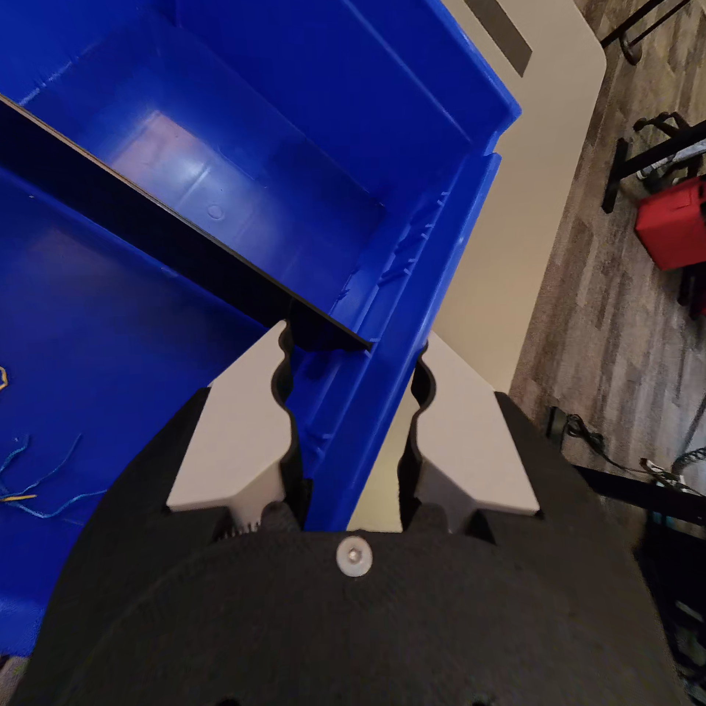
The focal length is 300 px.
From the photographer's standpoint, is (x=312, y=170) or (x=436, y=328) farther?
(x=436, y=328)

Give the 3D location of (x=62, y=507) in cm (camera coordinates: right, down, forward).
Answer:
(-13.8, 7.4, 14.1)

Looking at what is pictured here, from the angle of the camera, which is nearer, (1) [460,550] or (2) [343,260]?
(1) [460,550]

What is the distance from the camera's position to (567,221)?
1.58 metres

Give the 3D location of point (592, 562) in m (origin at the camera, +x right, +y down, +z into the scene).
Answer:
(0.043, 0.037, 0.053)

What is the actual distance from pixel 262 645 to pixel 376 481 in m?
0.18

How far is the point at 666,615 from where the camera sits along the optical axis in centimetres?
155.2

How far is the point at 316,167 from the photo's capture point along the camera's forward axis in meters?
0.21

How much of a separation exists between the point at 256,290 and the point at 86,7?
0.543ft

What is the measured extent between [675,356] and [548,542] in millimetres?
2920

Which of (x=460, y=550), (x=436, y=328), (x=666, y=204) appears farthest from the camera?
(x=666, y=204)

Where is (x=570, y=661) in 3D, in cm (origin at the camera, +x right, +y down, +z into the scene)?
(2.9, 4.1, 4.0)

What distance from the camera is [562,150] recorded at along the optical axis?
1.150 ft

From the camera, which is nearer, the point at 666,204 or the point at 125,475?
the point at 125,475

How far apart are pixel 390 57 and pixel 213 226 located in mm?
131

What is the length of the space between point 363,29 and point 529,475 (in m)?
0.21

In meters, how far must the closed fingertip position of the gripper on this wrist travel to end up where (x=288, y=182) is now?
0.12

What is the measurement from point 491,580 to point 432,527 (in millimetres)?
12

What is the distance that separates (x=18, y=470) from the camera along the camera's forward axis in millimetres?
136

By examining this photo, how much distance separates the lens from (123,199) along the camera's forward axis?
114 millimetres

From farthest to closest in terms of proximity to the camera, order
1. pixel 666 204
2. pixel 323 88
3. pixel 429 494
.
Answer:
pixel 666 204
pixel 323 88
pixel 429 494

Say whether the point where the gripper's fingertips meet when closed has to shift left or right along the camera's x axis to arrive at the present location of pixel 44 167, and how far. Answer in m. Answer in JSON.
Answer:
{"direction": "left", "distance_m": 0.123}

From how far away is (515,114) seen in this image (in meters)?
0.15

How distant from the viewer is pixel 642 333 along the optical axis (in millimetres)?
1839

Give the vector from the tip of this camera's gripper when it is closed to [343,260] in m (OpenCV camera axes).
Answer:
(-0.007, -0.051, 0.061)

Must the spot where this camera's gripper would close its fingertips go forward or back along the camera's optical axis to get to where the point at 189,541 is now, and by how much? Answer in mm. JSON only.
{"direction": "back", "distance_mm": 98}

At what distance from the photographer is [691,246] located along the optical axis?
177.6 cm
